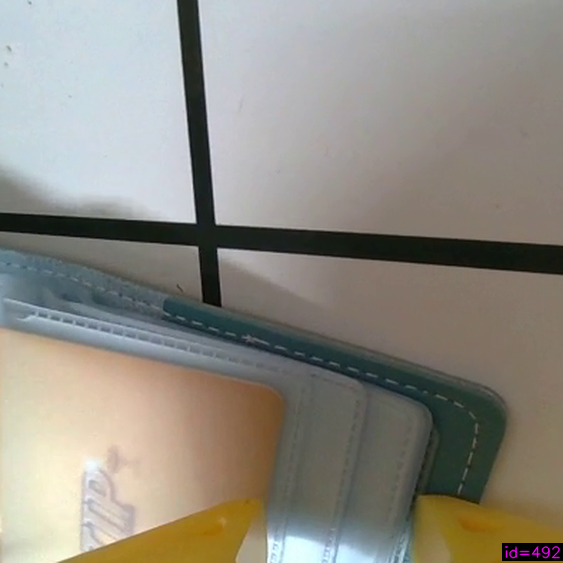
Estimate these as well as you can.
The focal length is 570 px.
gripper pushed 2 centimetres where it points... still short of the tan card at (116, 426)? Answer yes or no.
no
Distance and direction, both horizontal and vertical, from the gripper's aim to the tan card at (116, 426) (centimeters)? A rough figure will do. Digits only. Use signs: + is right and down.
[-4, -1]
